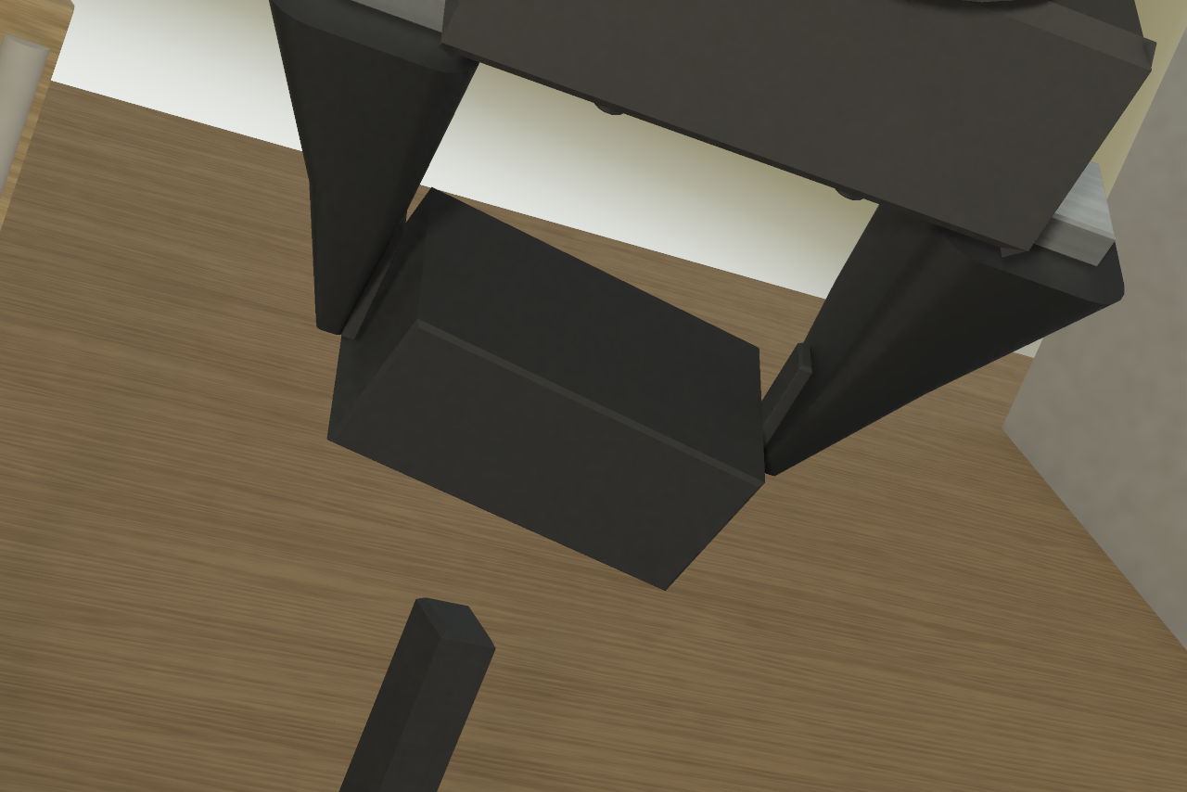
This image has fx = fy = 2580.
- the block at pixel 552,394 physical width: 4.0 centimeters.
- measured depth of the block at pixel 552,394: 36.5 centimeters.
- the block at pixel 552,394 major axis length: 6.2 centimeters.
